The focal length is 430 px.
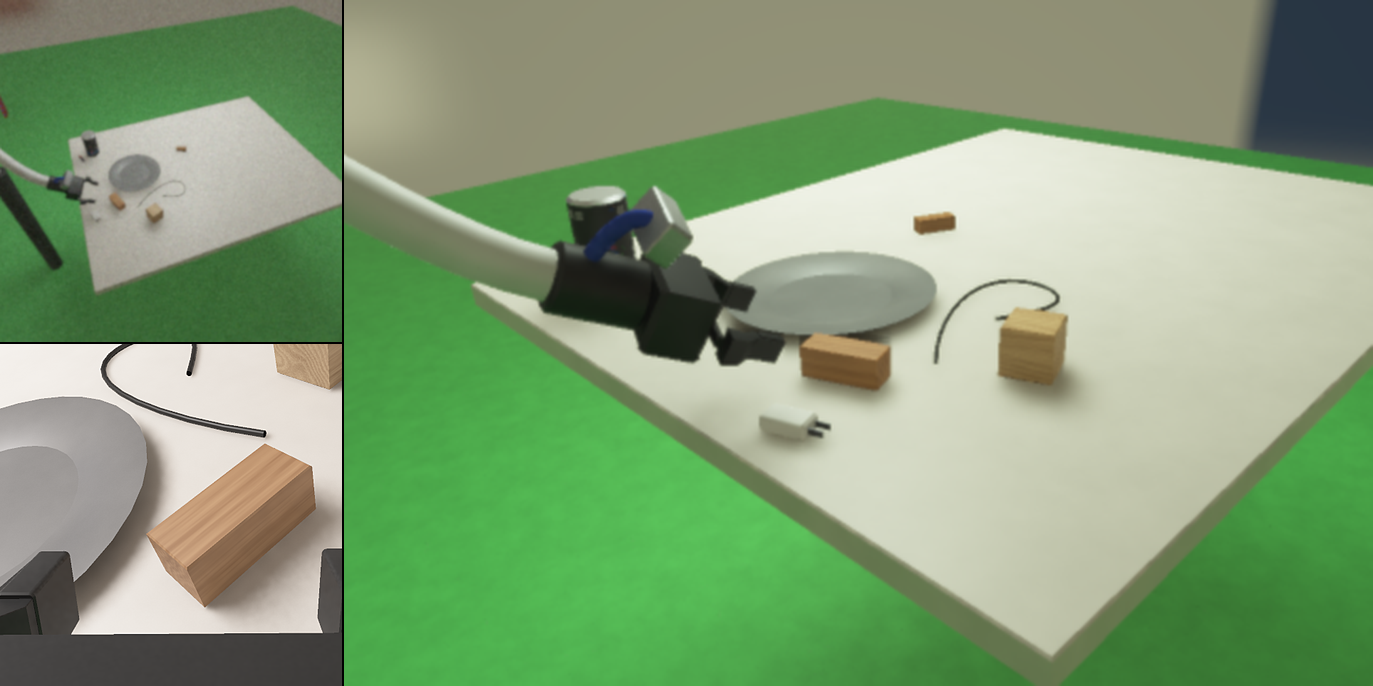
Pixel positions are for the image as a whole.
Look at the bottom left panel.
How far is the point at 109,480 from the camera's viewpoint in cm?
27.4

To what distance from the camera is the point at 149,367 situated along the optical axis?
39.2cm

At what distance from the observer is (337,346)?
0.896ft

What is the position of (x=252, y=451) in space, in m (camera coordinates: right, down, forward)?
(0.052, -0.041, 0.270)

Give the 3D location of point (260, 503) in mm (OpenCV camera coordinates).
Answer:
(41, -5, 193)

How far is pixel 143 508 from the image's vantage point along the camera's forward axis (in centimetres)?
26.4

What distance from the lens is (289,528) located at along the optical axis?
0.214 metres

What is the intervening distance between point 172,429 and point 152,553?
0.114m

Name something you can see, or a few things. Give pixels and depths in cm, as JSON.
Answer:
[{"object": "plate", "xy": [23, 494], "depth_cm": 30.4}, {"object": "block", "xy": [234, 522], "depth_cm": 19.0}]

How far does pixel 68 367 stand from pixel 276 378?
0.222 m

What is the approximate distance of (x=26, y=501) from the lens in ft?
0.976

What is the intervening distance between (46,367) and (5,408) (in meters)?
0.097

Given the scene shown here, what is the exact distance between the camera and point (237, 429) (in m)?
0.284

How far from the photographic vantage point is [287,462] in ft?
0.677

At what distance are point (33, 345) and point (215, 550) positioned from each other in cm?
42.5
